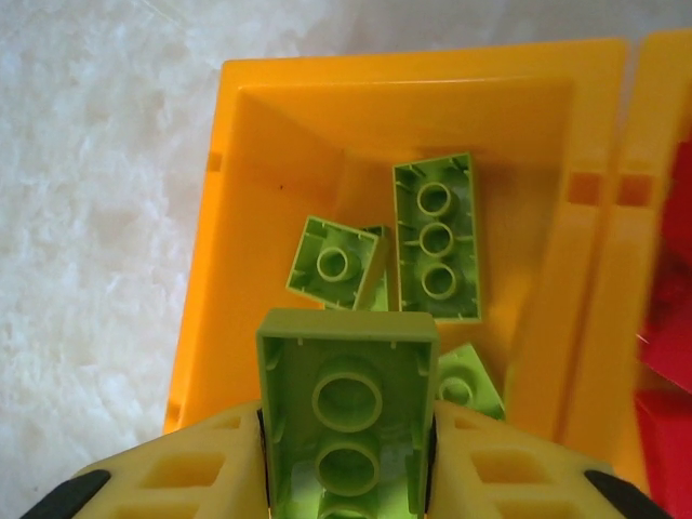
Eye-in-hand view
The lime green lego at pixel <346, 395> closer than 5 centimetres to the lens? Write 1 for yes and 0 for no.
0
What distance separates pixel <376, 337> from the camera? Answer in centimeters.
7.4 centimetres
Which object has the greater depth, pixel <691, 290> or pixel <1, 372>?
pixel <1, 372>
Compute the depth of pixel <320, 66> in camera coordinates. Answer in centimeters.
12.9 centimetres
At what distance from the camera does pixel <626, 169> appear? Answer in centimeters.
9.2 centimetres
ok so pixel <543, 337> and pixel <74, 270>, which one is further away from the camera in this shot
pixel <74, 270>
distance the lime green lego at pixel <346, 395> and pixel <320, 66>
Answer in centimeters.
9.8 centimetres
